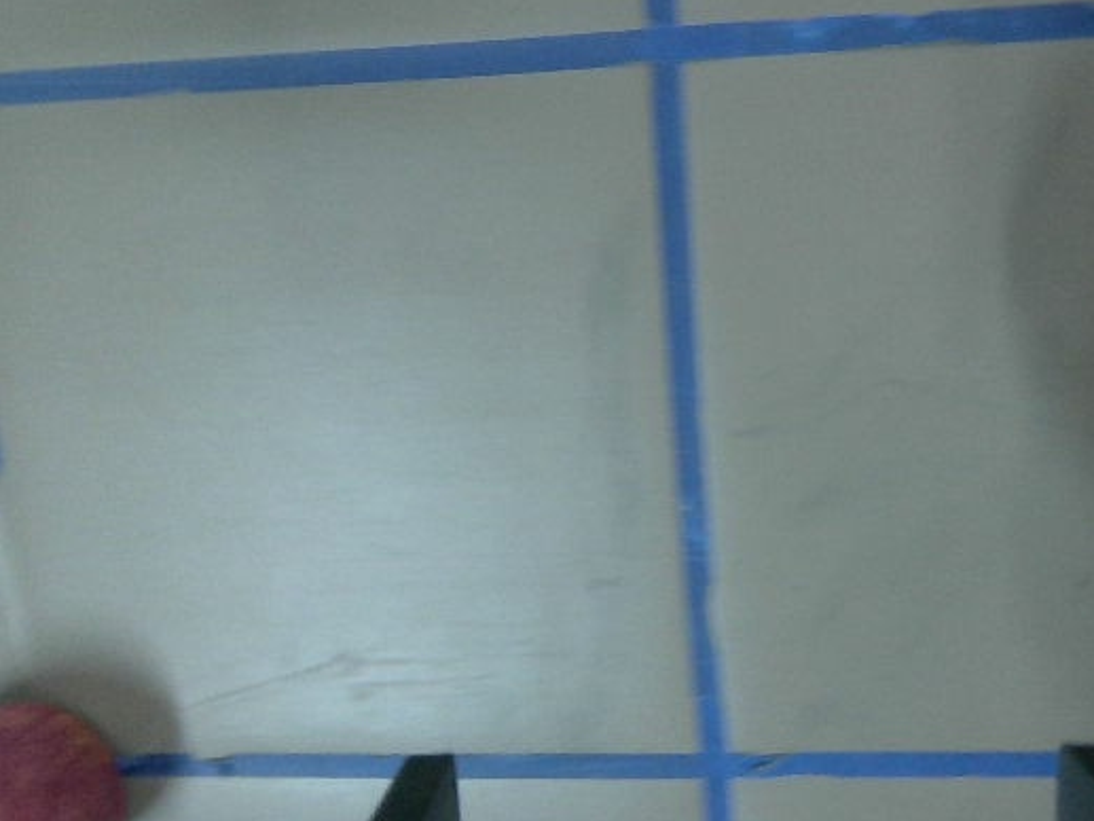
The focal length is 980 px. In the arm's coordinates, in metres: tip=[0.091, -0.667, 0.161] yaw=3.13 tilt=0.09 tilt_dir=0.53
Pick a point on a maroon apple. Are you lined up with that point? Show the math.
Maroon apple: pixel (62, 788)
Where the gripper would land: (756, 516)
Gap right in the picture ≈ -0.238 m
Gap up in the picture ≈ -0.090 m
Picture right, in the arm's axes = (cos(yaw), sin(yaw)) = (cos(3.13), sin(3.13)) = (-1.000, 0.012)
Picture up, in the arm's axes = (-sin(yaw), cos(yaw)) = (-0.012, -1.000)
Move = gap right × picture right + gap up × picture up = -0.238 × (-1.000, 0.012) + (-0.090) × (-0.012, -1.000) = (0.239, 0.087) m
Target = tip + move = (0.091, -0.667) + (0.239, 0.087) = (0.330, -0.580) m
Length of the move = √(0.239² + 0.087²) = 0.254 m
Lined up (within 0.02 m)? 0.254 ≥ 0.02, so no
